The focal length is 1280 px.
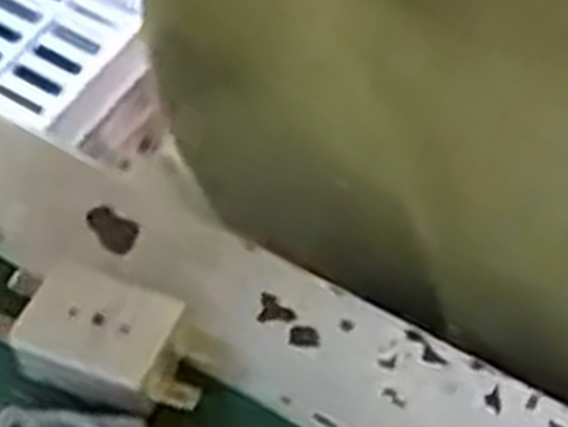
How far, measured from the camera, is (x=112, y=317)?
33.3cm

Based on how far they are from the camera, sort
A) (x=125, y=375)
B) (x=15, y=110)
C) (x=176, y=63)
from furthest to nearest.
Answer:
1. (x=15, y=110)
2. (x=176, y=63)
3. (x=125, y=375)

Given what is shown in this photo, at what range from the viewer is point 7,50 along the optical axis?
0.700 metres

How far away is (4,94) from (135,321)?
0.376m

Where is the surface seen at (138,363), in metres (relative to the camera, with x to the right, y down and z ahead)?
(-0.037, 0.038, 0.327)

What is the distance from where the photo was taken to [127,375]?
0.326 m

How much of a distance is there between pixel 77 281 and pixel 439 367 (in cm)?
9.7

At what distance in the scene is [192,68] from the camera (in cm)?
38.8

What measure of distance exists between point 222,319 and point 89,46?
1.253 feet

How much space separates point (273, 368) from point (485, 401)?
0.187ft

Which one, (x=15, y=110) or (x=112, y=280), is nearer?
(x=112, y=280)

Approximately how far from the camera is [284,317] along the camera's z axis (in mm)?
350

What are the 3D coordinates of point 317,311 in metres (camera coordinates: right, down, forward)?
(0.009, 0.027, 0.350)

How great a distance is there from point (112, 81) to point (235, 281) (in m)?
0.327

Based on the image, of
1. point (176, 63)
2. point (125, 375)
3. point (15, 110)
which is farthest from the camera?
point (15, 110)

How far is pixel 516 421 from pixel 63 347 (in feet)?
0.385

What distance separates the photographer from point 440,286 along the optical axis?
35.8cm

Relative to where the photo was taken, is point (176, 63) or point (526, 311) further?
point (176, 63)

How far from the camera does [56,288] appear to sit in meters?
0.337

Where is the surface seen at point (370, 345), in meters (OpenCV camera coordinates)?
(0.023, 0.035, 0.343)

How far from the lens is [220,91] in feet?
1.267

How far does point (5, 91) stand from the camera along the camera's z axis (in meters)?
0.683

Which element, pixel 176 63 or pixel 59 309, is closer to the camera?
pixel 59 309
